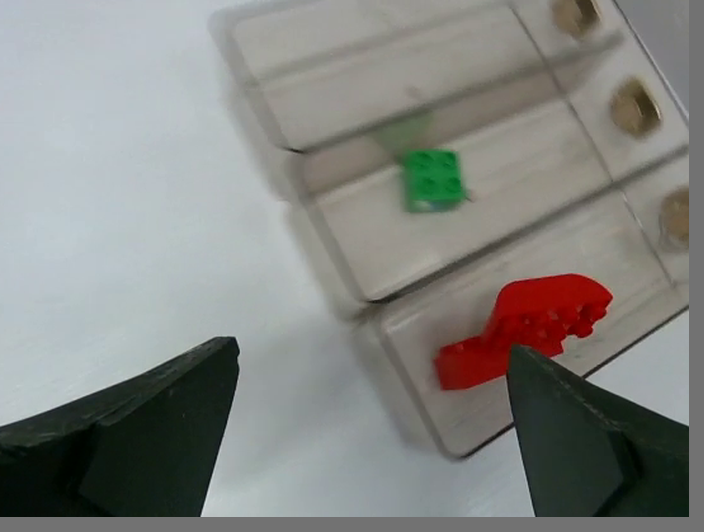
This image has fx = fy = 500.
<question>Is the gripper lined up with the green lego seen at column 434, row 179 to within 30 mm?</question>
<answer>no</answer>
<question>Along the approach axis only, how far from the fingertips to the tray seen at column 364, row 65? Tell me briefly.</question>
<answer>Still 238 mm.</answer>
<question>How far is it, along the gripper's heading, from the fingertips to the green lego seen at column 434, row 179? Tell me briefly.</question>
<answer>Approx. 158 mm.</answer>
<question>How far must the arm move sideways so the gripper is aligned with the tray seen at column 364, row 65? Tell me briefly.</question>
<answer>12 mm to the left, approximately.</answer>
